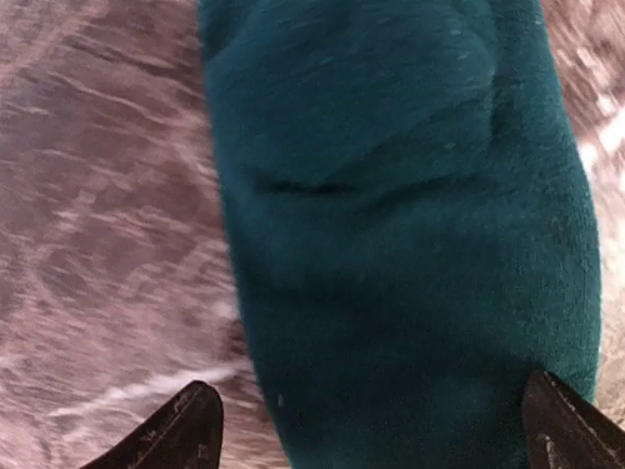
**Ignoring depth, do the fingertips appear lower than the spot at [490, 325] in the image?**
Yes

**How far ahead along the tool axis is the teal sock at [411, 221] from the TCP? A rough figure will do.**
About 2 cm

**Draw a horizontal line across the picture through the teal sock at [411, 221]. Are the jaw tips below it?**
Yes

